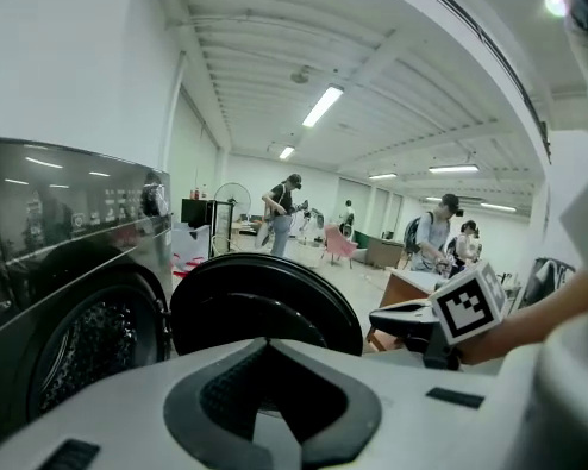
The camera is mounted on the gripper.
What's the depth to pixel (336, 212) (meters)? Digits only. 6.175
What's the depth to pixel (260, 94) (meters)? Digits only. 2.642
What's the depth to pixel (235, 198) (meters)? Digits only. 3.604
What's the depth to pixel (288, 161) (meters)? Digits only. 5.818
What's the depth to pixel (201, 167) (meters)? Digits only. 3.540
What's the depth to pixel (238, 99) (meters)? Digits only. 2.797
